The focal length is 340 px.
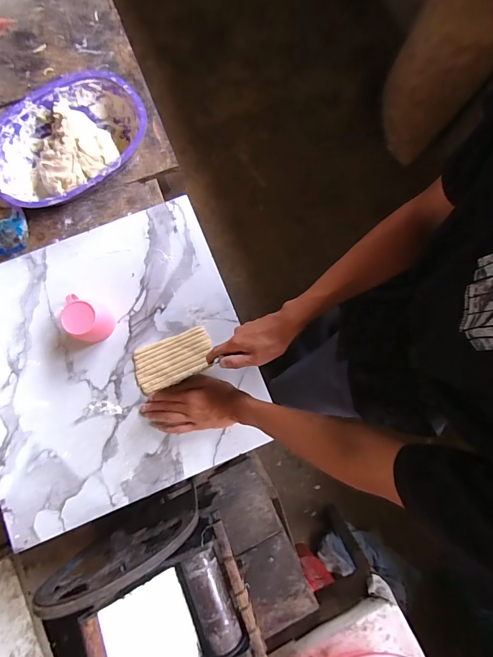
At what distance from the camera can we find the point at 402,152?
151.3cm

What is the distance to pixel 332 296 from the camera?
0.476 m

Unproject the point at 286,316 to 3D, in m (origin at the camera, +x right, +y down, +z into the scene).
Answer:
(0.059, -0.020, 0.501)

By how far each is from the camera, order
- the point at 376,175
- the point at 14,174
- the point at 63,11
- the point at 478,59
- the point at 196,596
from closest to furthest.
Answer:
the point at 196,596 < the point at 14,174 < the point at 63,11 < the point at 478,59 < the point at 376,175

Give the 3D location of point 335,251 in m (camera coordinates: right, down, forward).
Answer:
(0.412, -0.363, 1.539)

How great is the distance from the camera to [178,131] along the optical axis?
1593 mm

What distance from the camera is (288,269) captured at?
1.510 meters

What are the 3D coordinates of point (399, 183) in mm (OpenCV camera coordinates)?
(718, -690, 1543)

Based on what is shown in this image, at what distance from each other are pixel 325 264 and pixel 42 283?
116.6cm

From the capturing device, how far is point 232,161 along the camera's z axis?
63.62 inches

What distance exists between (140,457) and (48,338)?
0.273 metres

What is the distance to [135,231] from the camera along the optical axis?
0.652 m

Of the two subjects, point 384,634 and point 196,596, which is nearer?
point 196,596

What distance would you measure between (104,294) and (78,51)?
56.0 cm

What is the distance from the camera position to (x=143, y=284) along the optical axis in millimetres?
637

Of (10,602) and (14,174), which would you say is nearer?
(14,174)

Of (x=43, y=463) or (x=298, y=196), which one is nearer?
(x=43, y=463)

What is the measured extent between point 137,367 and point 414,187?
5.012 ft

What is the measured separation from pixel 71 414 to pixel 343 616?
77.1cm

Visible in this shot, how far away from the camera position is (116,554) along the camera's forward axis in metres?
0.563

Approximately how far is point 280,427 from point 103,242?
18.73 inches

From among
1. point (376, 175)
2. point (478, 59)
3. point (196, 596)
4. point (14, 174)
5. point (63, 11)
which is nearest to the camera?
point (196, 596)

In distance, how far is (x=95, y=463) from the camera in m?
0.600
